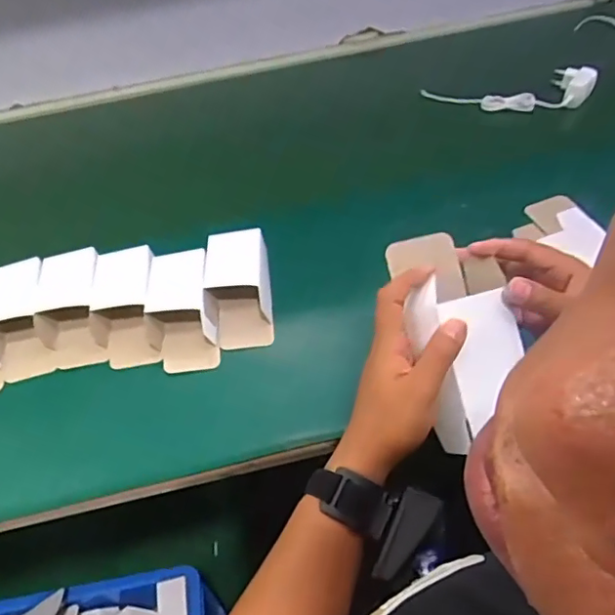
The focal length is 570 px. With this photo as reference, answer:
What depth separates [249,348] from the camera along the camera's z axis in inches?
25.79

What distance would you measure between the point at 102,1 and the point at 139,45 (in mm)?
111

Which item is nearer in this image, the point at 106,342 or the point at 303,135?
the point at 106,342

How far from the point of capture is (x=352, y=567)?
393mm

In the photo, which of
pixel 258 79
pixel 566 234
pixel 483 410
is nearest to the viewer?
pixel 483 410

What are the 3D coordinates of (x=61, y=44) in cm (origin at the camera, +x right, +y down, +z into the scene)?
(-50.7, -54.3, 118.4)

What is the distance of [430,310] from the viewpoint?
443 millimetres

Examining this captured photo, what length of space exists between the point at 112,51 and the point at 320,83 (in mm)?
455

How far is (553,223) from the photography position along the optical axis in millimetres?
792

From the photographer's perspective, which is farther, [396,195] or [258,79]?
[258,79]

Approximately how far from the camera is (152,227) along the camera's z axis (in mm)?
1530

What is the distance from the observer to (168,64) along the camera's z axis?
1246 millimetres

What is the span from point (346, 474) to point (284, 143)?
0.951 meters

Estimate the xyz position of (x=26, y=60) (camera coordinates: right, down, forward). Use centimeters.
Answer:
(-59.6, -52.6, 121.6)

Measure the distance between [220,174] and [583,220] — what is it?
84.8 centimetres

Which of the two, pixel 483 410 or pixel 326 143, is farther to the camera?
pixel 326 143

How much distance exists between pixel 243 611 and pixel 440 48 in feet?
3.478

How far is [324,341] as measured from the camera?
2.159 feet

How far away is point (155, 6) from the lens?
1.102 m

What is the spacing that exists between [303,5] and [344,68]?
0.152 meters

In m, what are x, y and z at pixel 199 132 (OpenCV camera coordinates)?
(-0.231, -0.374, 1.229)

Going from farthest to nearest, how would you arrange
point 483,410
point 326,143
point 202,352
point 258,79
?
1. point 326,143
2. point 258,79
3. point 202,352
4. point 483,410

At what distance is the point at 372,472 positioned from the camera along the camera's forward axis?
420 mm
